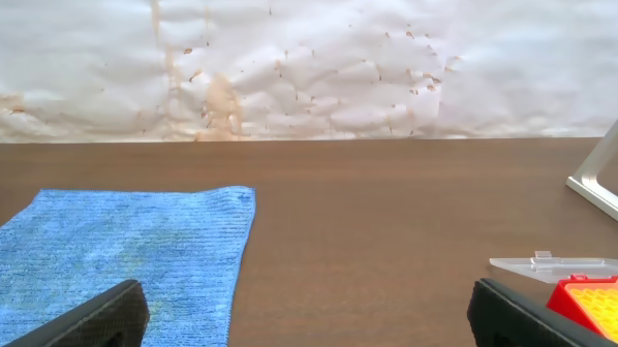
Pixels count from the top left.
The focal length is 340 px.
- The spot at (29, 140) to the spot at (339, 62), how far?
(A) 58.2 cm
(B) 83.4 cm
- A
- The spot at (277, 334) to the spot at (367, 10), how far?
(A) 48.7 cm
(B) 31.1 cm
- A
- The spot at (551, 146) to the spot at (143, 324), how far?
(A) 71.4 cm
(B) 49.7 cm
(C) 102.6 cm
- A
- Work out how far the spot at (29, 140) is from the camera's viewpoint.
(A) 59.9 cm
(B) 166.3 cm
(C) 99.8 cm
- A
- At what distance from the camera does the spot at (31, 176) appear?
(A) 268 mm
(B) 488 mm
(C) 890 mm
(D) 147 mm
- B
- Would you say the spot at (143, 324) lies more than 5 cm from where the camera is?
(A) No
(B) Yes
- B
